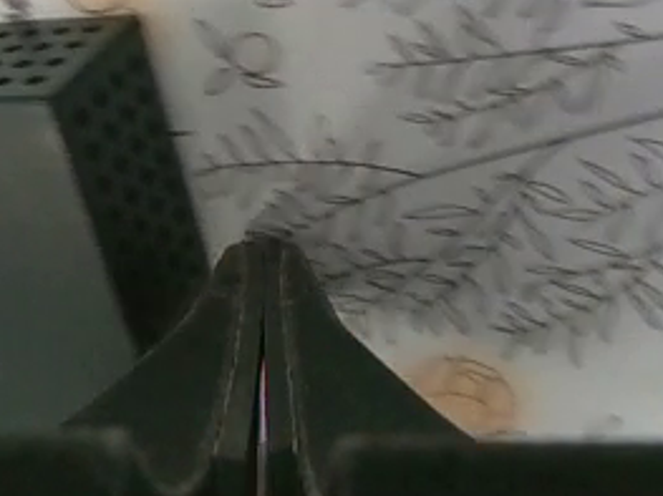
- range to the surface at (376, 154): 0.136 m
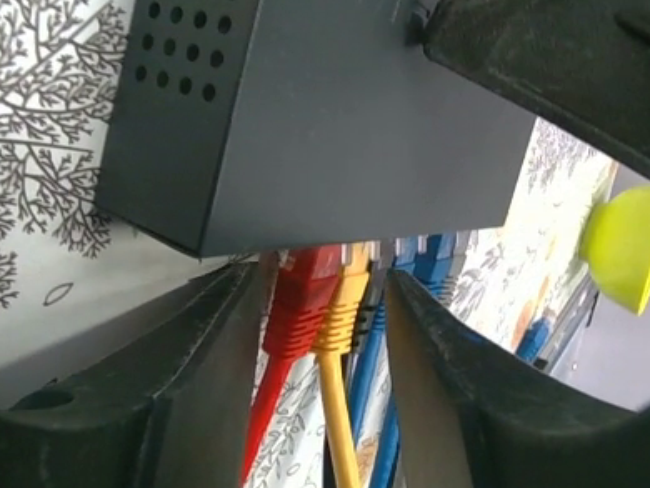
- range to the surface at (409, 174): 0.148 m
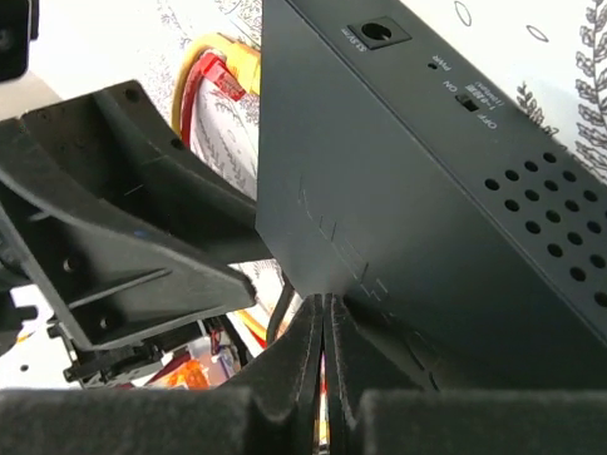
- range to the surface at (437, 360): 0.108 m
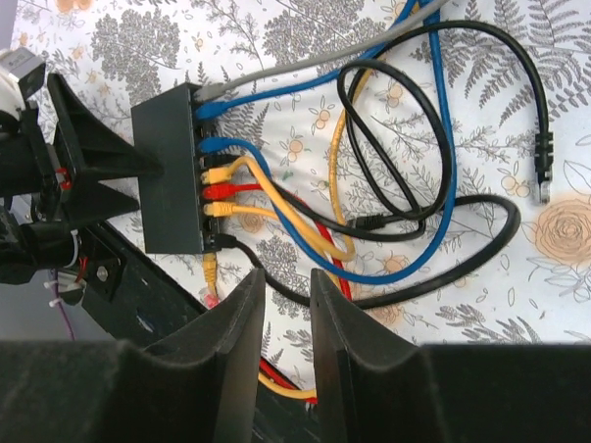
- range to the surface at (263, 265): 0.368 m
